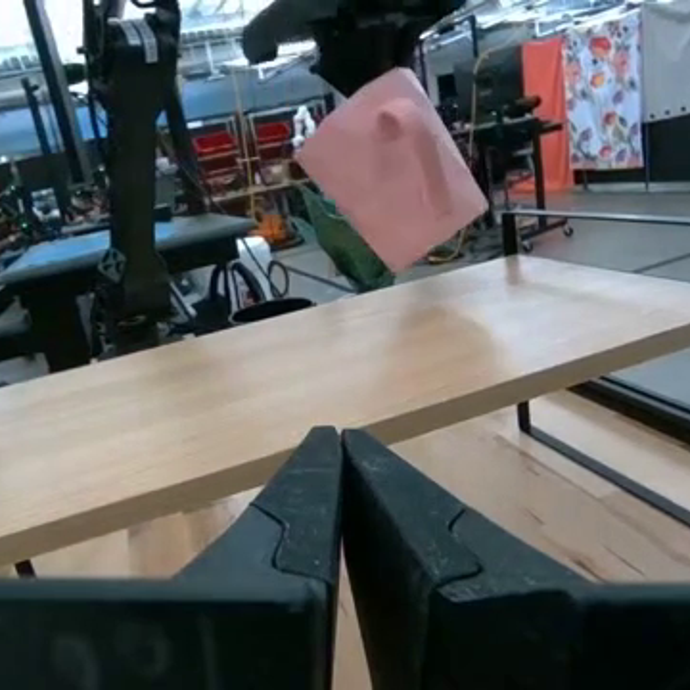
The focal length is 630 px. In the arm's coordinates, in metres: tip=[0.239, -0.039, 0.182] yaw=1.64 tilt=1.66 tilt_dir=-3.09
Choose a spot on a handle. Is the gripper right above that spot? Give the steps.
Handle: pixel (399, 117)
Spot straight below the gripper: below the picture
Offset right in the picture ≈ 0.078 m
Offset up in the picture ≈ 0.293 m
Picture right, in the arm's axes = (cos(yaw), sin(yaw)) = (cos(1.64), sin(1.64)) = (-0.069, 0.998)
Picture up, in the arm's axes = (-sin(yaw), cos(yaw)) = (-0.998, -0.069)
Move = offset right · picture right + offset up · picture up = 0.078 · (-0.069, 0.998) + 0.293 · (-0.998, -0.069) = (-0.298, 0.058) m
Goal = tip + move = (0.239, -0.039) + (-0.298, 0.058) = (-0.059, 0.019) m
Distance to move = √((-0.298)² + 0.058²) = 0.304 m
Lined up (within 0.02 m)? 0.304 ≥ 0.02, so no
